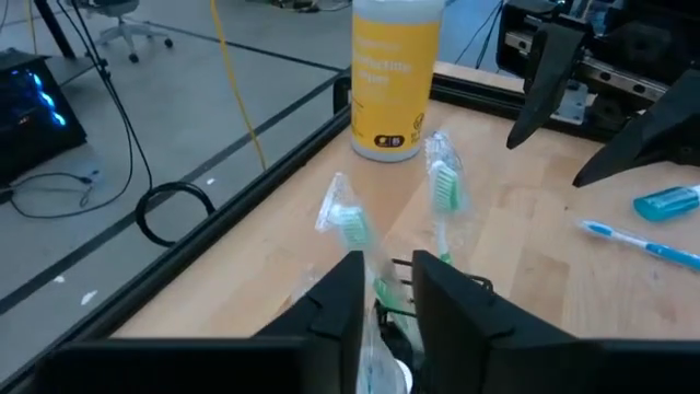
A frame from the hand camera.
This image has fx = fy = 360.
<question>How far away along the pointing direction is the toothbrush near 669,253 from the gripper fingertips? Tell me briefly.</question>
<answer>About 23.9 cm, forward only.</answer>
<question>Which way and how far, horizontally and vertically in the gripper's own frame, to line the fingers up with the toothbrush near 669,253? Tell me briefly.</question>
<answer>Move the gripper 33.0 cm right and 12.7 cm down.</answer>
